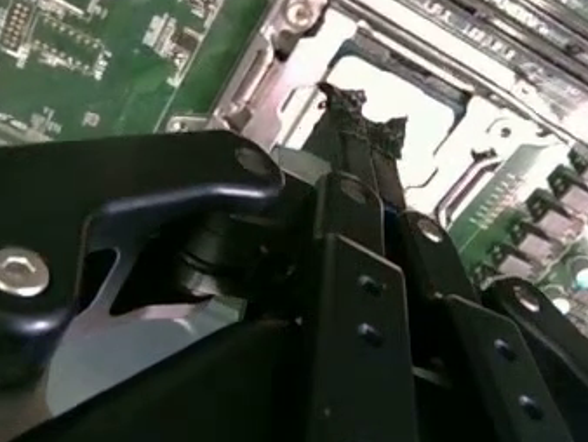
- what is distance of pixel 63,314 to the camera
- Approximately 7 cm.
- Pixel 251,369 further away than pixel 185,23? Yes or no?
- no
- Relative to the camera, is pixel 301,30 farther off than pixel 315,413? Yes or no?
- yes
